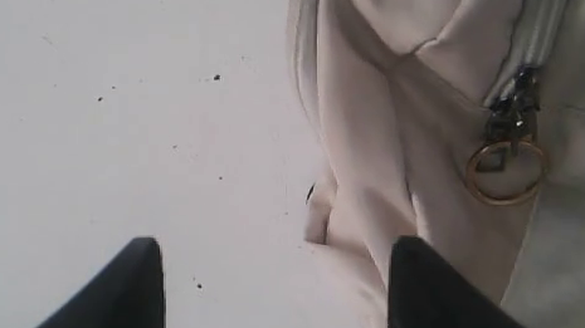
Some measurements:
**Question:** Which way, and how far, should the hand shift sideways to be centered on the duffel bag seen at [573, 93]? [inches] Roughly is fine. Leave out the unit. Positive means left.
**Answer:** -4

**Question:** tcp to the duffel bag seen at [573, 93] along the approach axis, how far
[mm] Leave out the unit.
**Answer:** 114

